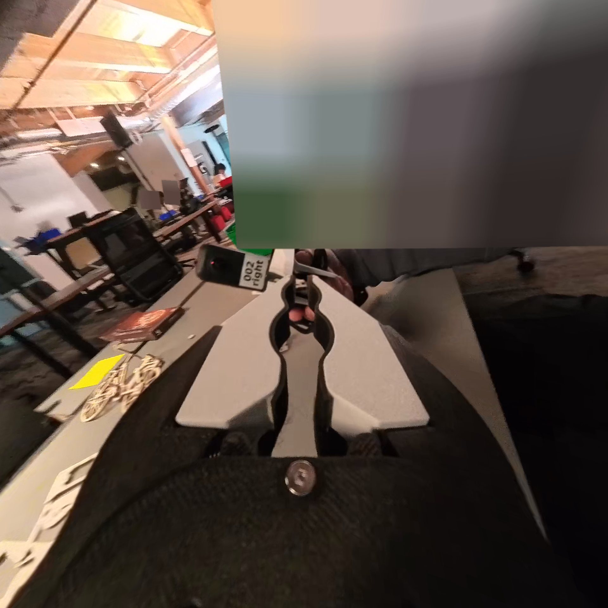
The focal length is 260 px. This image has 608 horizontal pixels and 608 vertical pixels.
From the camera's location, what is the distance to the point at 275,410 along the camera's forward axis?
73 millimetres

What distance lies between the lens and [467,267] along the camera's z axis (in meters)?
1.36

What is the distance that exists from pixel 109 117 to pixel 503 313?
3891mm

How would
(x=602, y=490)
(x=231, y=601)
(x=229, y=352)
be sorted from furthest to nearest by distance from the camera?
1. (x=602, y=490)
2. (x=229, y=352)
3. (x=231, y=601)

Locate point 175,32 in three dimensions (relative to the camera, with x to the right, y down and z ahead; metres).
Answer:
(-2.451, -5.169, 4.856)

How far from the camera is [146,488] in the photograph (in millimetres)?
52

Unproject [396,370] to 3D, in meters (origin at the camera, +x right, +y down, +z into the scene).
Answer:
(0.028, 0.021, 0.078)

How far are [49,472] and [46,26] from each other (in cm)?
399.9

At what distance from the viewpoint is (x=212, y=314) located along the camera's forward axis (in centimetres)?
52.3

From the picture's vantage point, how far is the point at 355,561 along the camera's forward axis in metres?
0.04

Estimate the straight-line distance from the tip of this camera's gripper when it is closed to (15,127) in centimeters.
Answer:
699.4

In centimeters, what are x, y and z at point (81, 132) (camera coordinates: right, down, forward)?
(-430.7, -333.0, 494.5)

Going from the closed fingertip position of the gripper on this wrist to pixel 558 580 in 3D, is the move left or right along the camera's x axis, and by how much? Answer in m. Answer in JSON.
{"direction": "right", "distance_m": 0.041}

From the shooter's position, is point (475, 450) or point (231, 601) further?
point (475, 450)

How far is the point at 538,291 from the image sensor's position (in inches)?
42.20

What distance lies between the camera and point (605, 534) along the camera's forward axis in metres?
0.18

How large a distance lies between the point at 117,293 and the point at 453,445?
251.5 cm

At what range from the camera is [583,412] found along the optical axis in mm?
256

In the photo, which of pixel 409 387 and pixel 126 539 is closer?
pixel 126 539

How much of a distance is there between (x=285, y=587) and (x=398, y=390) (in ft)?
0.16

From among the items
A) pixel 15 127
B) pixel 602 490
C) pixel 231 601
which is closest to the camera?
pixel 231 601

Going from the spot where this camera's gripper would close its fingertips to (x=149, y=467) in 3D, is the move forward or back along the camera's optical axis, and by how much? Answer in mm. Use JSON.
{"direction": "back", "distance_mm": 97}

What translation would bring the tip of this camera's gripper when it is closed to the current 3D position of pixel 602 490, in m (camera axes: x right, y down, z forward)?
(0.239, 0.164, 0.052)

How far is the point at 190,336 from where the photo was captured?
1.564 feet

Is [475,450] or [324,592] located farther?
[475,450]

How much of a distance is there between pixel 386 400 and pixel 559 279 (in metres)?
1.47

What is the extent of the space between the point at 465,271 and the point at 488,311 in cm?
112.3
